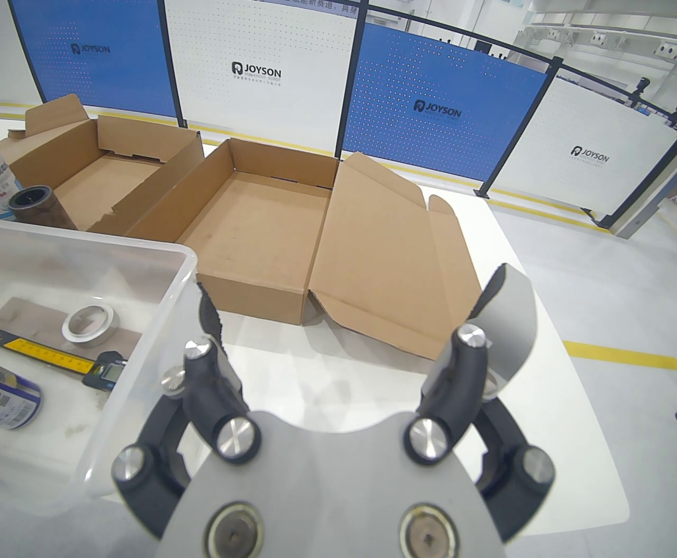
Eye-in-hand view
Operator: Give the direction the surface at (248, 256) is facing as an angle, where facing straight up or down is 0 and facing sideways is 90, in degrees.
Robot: around 0 degrees
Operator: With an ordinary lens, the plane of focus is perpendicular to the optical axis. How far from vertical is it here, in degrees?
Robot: around 50 degrees
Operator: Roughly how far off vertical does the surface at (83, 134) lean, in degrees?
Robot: around 10 degrees
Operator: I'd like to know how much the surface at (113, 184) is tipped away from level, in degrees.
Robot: around 1 degree
